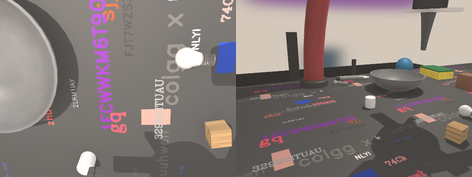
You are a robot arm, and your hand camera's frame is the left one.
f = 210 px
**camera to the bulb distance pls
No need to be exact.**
About 22 cm

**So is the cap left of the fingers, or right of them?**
Left

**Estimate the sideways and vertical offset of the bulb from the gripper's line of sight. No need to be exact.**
9 cm to the right; 5 cm up

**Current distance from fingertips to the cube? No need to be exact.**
About 17 cm

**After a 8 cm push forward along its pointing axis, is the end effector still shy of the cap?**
Yes

